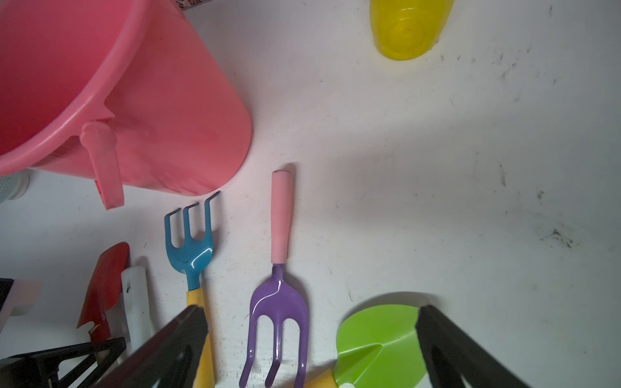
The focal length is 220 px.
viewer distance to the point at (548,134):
219 mm
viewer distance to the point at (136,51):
135 mm
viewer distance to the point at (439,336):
79 mm
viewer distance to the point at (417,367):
197 mm
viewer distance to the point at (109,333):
278 mm
